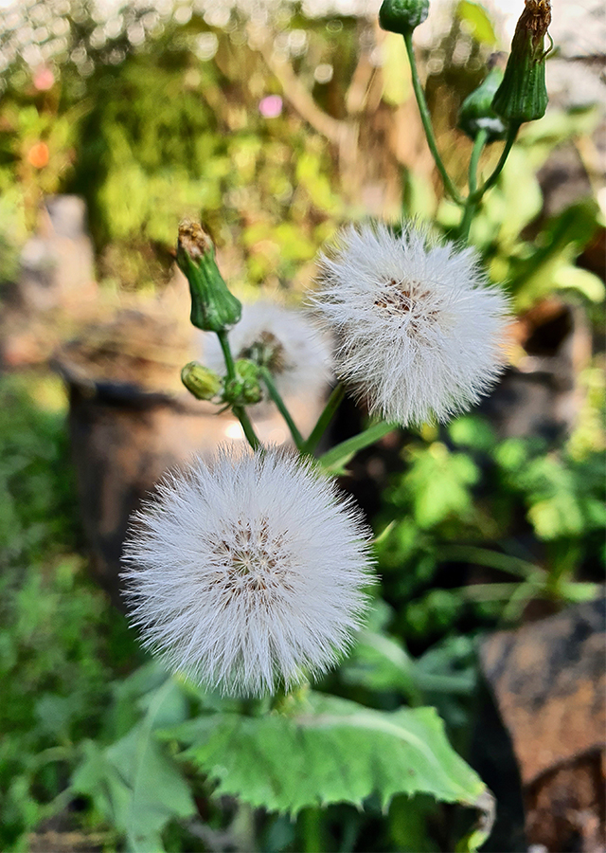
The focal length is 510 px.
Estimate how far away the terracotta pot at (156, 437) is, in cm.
17.9
